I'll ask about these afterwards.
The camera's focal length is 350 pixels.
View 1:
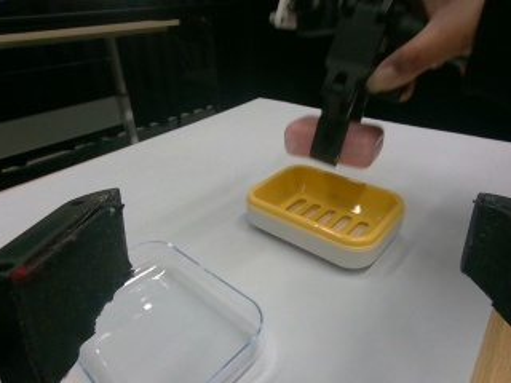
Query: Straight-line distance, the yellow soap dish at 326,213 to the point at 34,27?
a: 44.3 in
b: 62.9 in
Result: a
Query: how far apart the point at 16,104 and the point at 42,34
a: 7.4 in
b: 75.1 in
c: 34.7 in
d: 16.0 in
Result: c
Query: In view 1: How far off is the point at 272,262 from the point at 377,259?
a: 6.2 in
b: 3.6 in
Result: b
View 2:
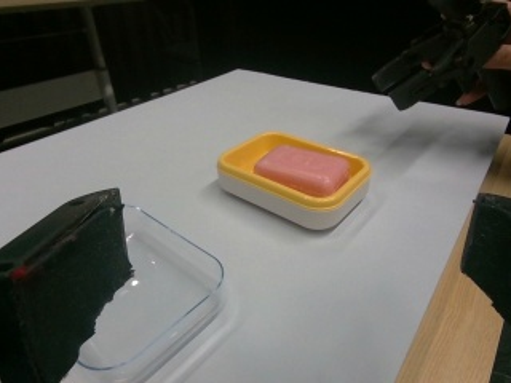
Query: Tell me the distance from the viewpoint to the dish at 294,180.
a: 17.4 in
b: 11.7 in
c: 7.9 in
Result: b
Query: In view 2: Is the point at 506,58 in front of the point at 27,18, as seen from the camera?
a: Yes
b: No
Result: a
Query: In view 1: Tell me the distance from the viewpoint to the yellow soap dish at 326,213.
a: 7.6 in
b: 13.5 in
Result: b
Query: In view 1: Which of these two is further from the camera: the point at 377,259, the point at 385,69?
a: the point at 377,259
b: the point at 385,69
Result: a
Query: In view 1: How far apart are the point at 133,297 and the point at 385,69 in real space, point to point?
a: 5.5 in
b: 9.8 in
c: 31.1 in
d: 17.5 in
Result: b
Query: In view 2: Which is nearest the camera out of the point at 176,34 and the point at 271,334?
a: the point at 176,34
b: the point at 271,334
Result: b
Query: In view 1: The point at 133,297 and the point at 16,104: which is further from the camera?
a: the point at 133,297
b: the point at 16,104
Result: b
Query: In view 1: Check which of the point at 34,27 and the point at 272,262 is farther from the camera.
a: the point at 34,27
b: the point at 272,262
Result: a
